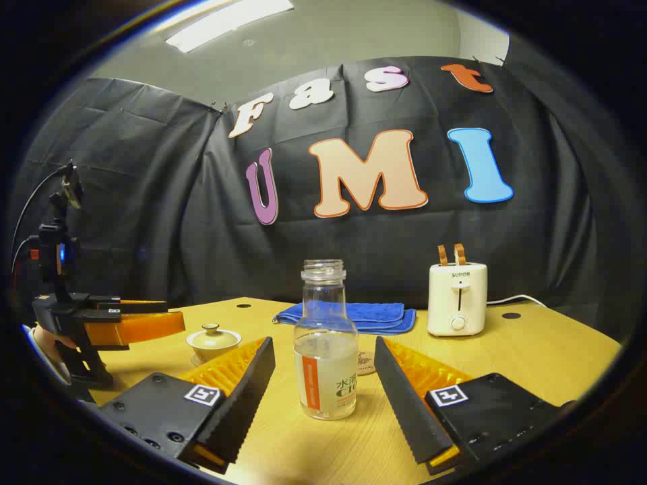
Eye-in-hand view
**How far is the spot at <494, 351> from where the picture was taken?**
about 24.0 cm

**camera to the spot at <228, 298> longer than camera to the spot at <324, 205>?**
yep

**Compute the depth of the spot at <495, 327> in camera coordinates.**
about 33.6 cm

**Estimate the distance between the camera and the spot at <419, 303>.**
about 59.1 cm

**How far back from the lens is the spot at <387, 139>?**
about 63.1 cm

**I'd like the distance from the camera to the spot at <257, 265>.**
about 86.0 cm

